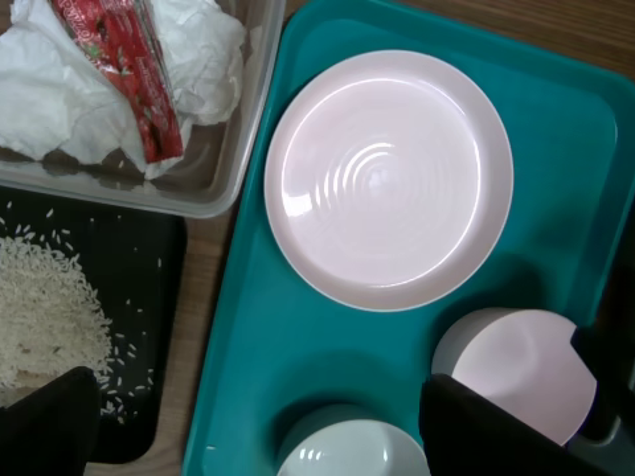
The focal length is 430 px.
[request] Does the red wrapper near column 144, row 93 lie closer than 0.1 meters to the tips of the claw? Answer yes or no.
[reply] No
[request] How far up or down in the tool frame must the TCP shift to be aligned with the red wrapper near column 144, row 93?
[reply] 0.037 meters up
